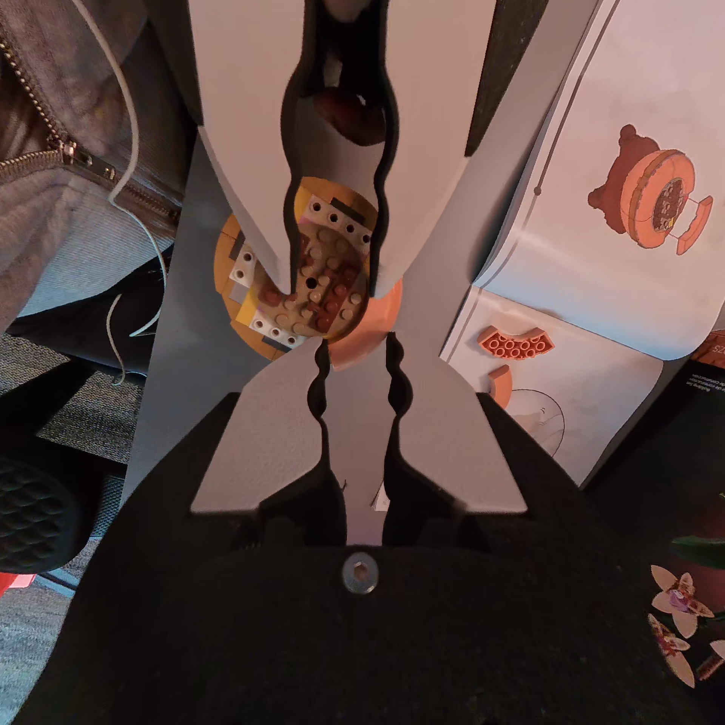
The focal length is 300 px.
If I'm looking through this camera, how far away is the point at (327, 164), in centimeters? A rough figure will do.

18 centimeters.

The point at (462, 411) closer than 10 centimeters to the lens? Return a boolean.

True

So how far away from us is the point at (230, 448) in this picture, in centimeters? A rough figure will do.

8 centimeters.

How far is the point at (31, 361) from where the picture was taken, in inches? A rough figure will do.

33 inches.

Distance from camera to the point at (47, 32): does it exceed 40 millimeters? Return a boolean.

True

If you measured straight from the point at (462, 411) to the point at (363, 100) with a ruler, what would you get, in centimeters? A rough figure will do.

12 centimeters.

